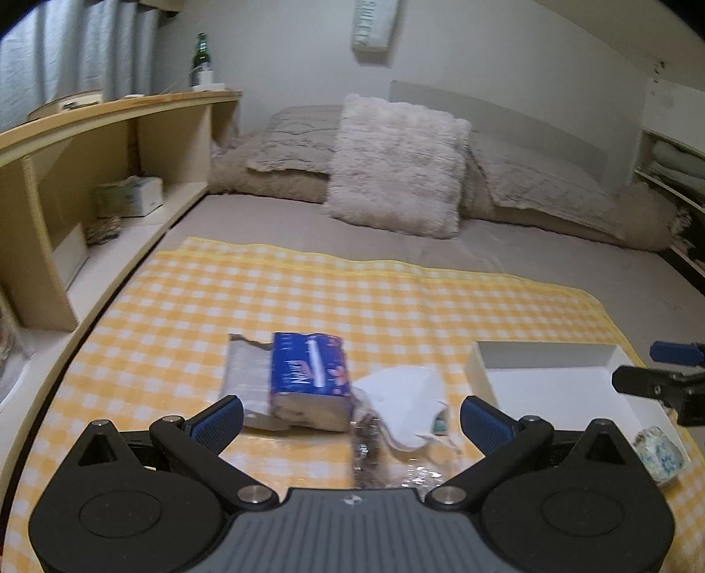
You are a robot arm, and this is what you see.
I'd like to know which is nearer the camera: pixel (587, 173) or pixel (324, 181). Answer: Pixel (324, 181)
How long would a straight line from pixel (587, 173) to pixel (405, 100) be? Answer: 89.5cm
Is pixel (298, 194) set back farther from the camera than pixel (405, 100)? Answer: No
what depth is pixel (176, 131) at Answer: 73.9cm
